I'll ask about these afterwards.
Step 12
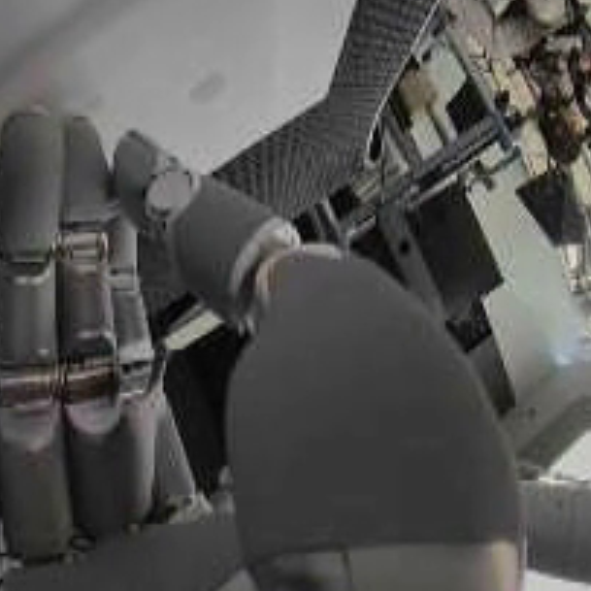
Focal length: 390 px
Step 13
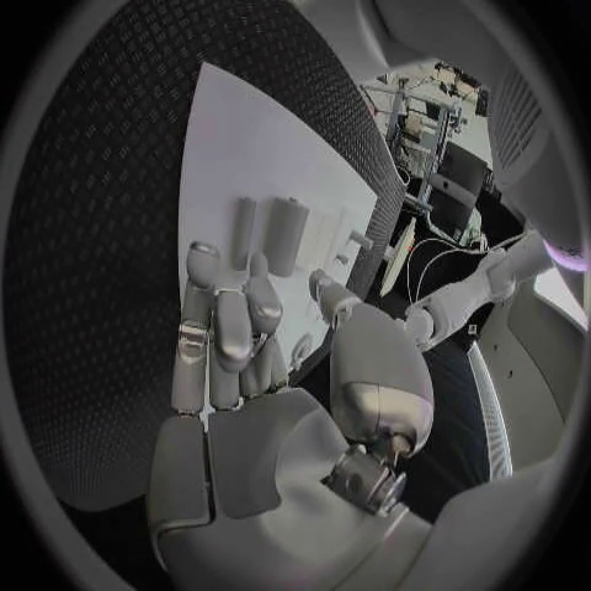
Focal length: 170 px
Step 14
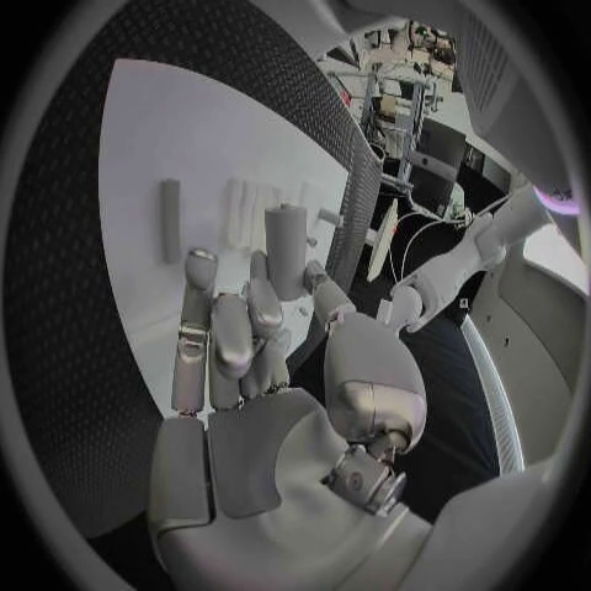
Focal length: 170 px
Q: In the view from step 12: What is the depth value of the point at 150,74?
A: About 11.9 cm from the camera.
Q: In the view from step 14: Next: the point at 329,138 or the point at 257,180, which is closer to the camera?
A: The point at 257,180 is closer.
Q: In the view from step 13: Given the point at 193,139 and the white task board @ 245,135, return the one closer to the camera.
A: The point at 193,139 sits closer.
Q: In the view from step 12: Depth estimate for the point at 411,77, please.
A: Estimated at 128.9 cm.
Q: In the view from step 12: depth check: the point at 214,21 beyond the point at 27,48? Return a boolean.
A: true
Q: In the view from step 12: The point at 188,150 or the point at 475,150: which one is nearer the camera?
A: Going with the point at 188,150.
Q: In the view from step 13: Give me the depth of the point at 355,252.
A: The depth is 37.1 cm.
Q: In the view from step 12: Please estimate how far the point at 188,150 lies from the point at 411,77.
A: My estimate is 131.9 cm.
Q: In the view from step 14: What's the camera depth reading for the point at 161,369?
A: That's 14.2 cm.
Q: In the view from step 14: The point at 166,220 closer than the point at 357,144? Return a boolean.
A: true
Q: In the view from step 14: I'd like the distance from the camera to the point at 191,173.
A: Estimated at 10.5 cm.
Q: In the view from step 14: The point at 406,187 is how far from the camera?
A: Around 86.7 cm.
